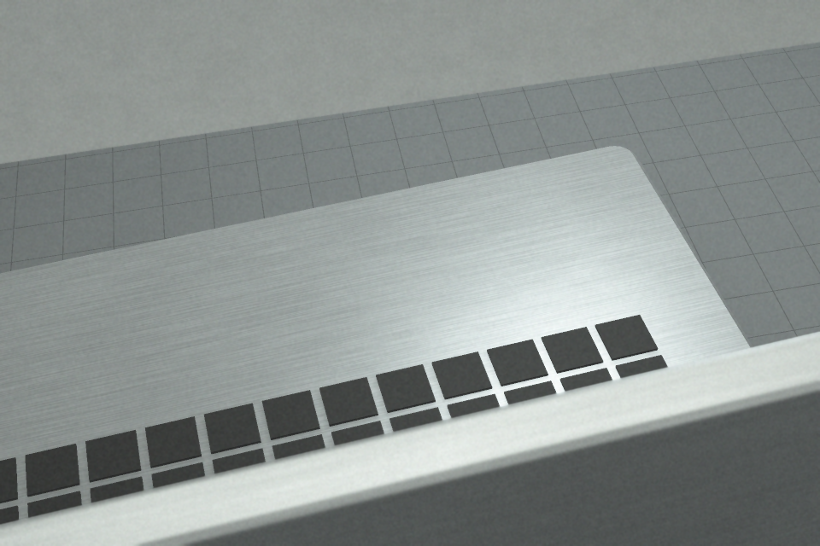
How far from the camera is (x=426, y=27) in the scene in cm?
182.9

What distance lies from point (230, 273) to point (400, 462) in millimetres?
308

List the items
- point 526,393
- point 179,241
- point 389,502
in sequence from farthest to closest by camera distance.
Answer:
point 179,241 → point 526,393 → point 389,502

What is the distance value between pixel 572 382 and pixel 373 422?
6.6cm

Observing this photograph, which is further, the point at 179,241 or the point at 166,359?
the point at 179,241

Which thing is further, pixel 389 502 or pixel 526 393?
pixel 526 393

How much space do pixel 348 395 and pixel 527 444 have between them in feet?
0.845

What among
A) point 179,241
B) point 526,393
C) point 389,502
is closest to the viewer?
point 389,502

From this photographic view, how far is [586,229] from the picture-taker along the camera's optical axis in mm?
467

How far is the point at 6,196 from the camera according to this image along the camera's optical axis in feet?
1.692

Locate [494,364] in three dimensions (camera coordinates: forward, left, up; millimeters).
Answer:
(422, -28, -30)

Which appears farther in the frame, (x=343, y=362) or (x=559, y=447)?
(x=343, y=362)

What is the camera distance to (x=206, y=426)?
410 mm

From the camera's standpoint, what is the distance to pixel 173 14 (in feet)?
6.194

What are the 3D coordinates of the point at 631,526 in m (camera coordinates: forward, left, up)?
(0.196, -0.034, -0.039)

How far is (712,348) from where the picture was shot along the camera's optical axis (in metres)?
0.423

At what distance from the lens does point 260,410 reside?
0.414 meters

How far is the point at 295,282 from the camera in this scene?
455 mm

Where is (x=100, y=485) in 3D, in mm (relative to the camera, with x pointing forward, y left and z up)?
(397, 96, -66)

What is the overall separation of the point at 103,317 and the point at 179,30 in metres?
1.473

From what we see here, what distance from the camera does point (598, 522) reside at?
19.0 centimetres

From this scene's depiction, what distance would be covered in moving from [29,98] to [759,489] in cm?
168.5

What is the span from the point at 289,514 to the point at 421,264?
0.997 ft
